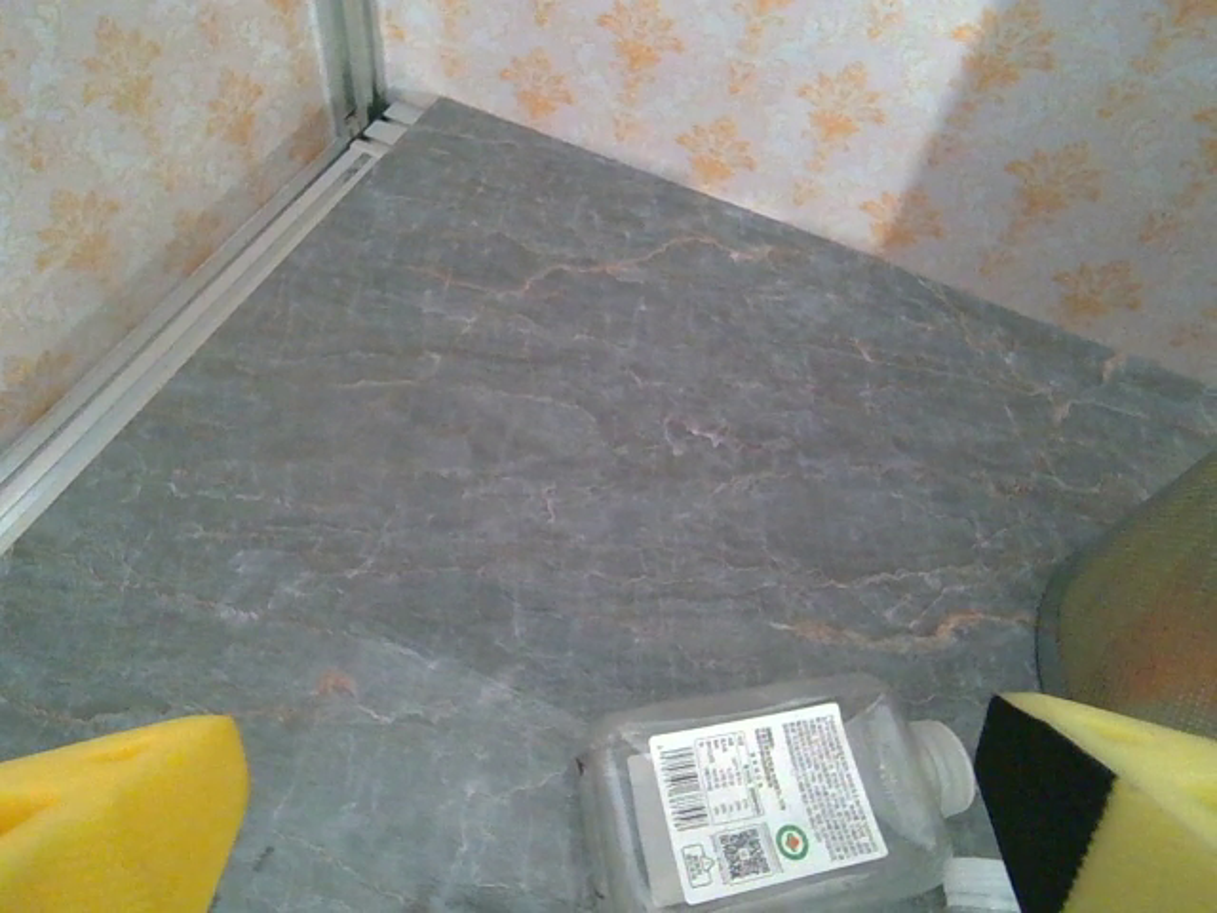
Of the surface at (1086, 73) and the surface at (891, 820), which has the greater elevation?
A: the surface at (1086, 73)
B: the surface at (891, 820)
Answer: A: the surface at (1086, 73)
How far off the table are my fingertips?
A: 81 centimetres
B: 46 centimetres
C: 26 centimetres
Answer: C: 26 centimetres
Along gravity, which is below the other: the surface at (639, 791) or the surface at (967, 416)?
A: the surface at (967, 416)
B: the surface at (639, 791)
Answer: A: the surface at (967, 416)
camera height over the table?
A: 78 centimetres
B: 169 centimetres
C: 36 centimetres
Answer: C: 36 centimetres
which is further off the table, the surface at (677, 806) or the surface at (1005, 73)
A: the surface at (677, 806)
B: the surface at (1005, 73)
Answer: B: the surface at (1005, 73)
